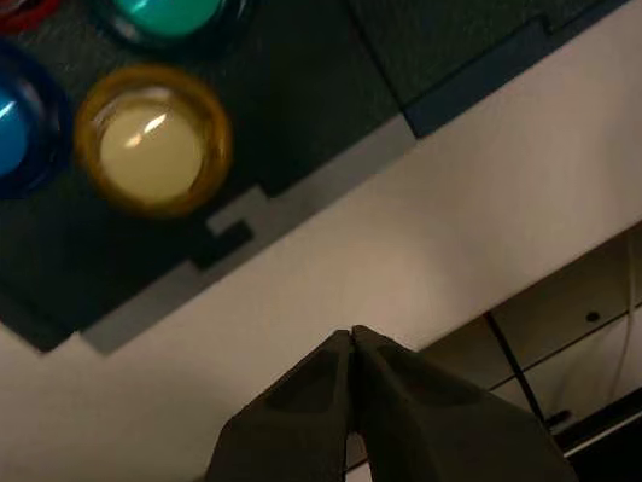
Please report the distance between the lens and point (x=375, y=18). about 11.4 centimetres
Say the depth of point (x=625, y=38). about 21.9 centimetres
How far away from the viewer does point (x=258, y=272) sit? about 23.8 centimetres
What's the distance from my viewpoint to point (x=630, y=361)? about 41.6 centimetres
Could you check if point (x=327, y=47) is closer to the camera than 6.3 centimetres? no
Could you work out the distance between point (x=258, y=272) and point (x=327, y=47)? about 13.9 centimetres
